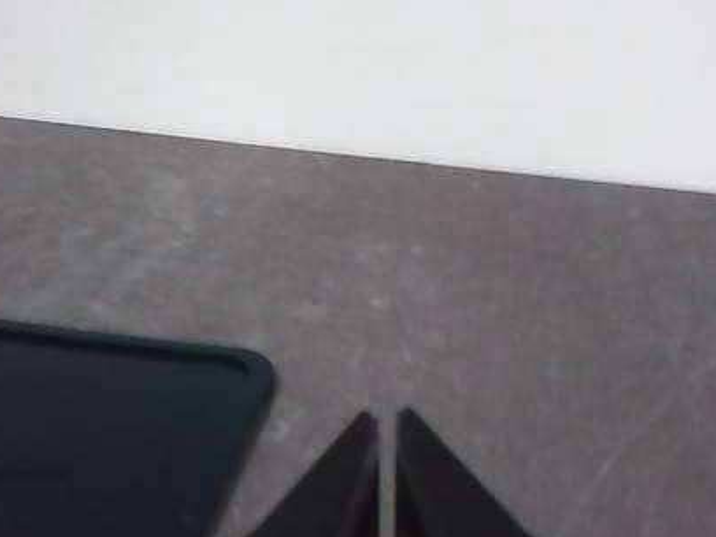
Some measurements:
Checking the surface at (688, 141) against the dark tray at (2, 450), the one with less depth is the dark tray at (2, 450).
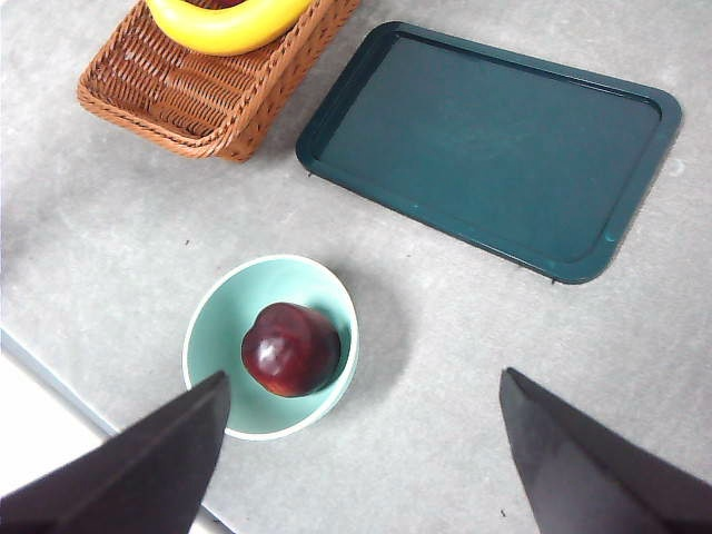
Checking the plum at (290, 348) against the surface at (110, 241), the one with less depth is the plum at (290, 348).
